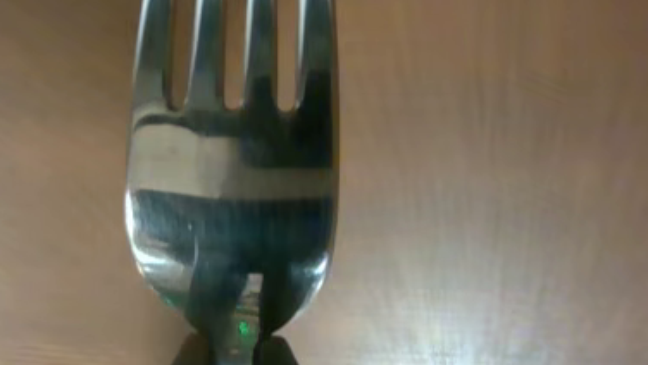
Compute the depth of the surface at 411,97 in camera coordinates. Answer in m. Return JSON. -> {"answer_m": 0.141}
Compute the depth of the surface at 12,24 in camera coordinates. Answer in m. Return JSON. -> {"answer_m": 0.131}
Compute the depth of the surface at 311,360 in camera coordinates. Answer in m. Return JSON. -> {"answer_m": 0.157}
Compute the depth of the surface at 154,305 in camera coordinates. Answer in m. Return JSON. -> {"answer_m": 0.151}
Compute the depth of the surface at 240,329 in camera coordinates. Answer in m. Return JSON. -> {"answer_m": 0.091}
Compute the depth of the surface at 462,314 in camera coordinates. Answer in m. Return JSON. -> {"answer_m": 0.155}
